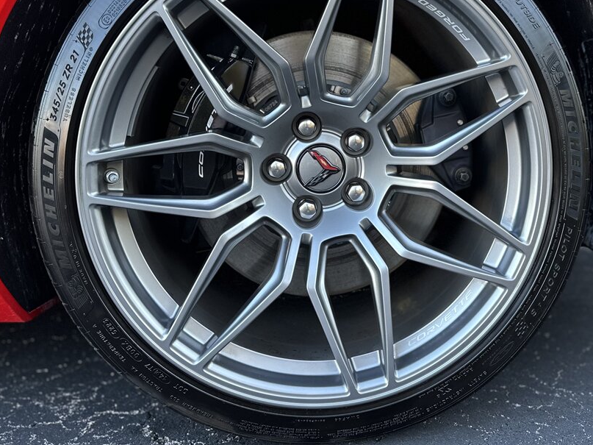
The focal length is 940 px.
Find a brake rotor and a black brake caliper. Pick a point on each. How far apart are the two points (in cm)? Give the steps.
Brake rotor: at (405, 132), depth: about 134.9 cm
Black brake caliper: at (203, 120), depth: about 130.2 cm
Difference in the image plane: about 28.1 cm
Depth difference = 134.9 - 130.2 = 4.7 cm
Straight-line distance = sqrt(difference in the image plane^2 + depth difference^2) = sqrt(28.1^2 + 4.7^2) = 28.5 cm
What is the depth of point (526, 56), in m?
1.198
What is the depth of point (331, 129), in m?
1.202
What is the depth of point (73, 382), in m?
1.376
